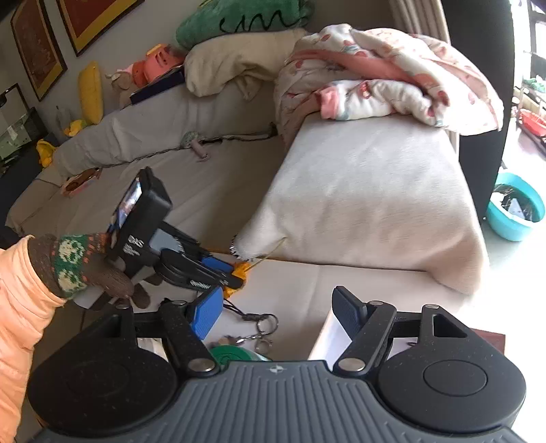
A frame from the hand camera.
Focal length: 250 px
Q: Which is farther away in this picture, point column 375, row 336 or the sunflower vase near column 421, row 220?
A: Not in view
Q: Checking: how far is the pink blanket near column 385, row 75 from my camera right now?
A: 30.6 cm
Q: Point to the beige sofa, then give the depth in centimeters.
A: column 211, row 190, 67.2 cm
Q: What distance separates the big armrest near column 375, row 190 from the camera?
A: 24.6 cm
